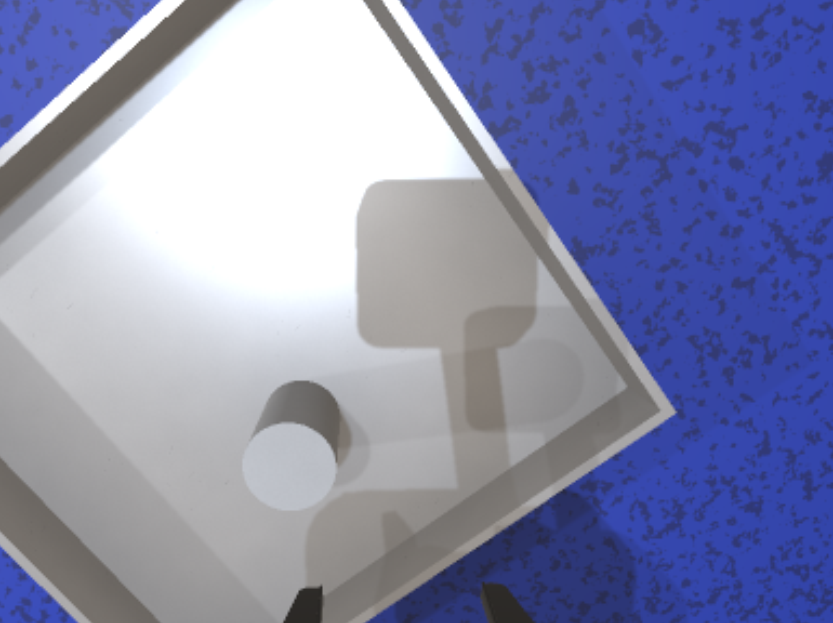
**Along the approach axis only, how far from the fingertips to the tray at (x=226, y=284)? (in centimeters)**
About 10.2 centimeters.

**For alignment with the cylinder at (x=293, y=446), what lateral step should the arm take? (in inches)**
1.1 inches left.

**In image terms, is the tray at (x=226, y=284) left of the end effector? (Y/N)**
Y.

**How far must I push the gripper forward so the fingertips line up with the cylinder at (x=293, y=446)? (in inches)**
About 2.0 inches.

